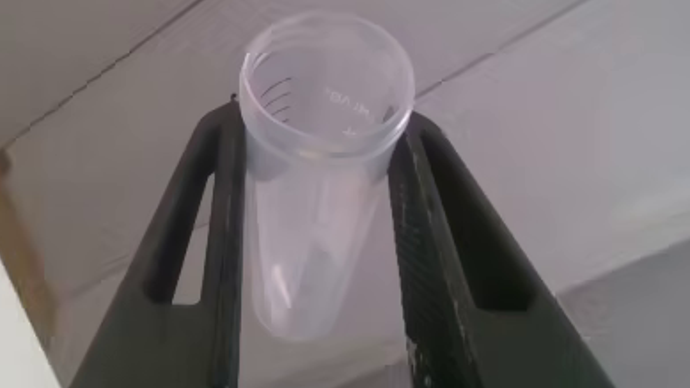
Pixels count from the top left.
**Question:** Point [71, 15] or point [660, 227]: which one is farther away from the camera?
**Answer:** point [71, 15]

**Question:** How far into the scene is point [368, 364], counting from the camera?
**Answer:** 84.8 cm

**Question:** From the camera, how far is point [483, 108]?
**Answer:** 95.3 cm

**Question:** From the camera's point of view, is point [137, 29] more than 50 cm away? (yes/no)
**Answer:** yes

